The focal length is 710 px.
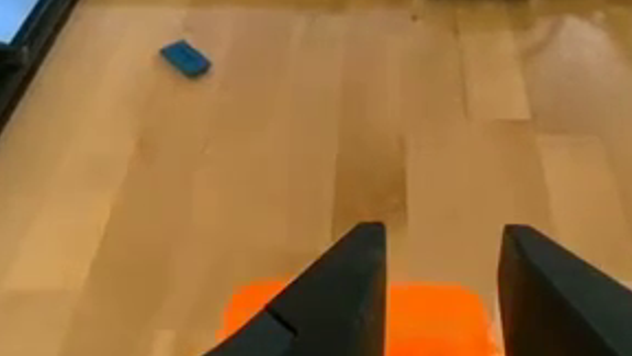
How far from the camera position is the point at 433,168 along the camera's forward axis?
480 mm

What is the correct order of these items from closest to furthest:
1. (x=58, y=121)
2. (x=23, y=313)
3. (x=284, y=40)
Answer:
(x=23, y=313) → (x=58, y=121) → (x=284, y=40)

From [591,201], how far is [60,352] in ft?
1.081

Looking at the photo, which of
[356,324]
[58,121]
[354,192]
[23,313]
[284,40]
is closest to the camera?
[356,324]

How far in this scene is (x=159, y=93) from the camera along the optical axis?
0.552m

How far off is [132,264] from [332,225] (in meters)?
0.122

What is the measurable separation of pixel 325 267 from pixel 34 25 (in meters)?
0.573

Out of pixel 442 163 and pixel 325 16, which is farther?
pixel 325 16

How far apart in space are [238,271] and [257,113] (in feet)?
0.471

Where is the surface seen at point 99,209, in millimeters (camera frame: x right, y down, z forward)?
(-137, 20, 470)

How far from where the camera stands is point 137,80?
564 millimetres

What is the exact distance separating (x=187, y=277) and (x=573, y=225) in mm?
239

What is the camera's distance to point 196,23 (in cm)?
61.6

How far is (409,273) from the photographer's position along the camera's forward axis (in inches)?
16.57

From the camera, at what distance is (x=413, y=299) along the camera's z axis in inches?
15.09

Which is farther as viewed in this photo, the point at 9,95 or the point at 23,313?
the point at 9,95

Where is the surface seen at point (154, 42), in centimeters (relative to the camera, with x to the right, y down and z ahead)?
(-13.2, -11.3, 59.7)

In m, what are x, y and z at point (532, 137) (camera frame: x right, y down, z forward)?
(0.155, -0.029, 0.496)

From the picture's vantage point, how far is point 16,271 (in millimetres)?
439

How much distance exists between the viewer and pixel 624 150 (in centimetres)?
48.3

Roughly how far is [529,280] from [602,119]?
0.463 meters

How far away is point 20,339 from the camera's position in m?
0.406

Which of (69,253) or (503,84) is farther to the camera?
(503,84)
